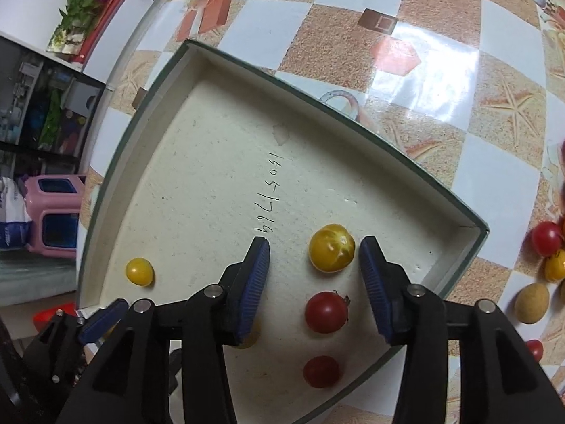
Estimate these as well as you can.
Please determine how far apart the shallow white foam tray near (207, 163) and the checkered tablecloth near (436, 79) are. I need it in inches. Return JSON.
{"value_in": 6.2}
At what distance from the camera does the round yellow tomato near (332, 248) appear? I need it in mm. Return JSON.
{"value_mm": 113}
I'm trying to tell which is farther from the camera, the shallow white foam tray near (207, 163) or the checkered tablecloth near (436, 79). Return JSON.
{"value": "shallow white foam tray"}
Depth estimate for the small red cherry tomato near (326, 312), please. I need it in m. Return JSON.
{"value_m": 0.110}
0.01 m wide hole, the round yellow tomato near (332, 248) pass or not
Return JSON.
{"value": false}
